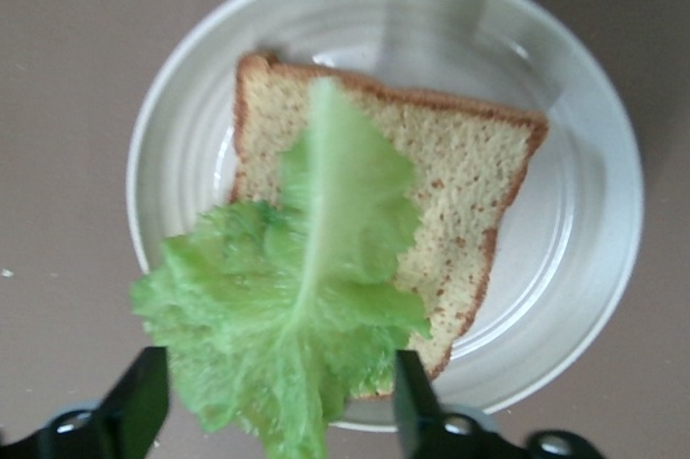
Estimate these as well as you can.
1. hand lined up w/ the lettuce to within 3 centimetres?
yes
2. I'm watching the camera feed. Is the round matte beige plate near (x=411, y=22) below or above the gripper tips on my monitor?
above
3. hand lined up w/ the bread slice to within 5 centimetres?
no
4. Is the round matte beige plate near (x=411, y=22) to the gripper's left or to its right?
right
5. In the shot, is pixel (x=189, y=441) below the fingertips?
yes
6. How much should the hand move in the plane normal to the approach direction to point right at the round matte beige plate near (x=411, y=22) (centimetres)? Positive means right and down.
(4.5, -11.7)
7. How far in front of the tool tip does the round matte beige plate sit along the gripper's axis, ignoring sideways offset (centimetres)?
3.3
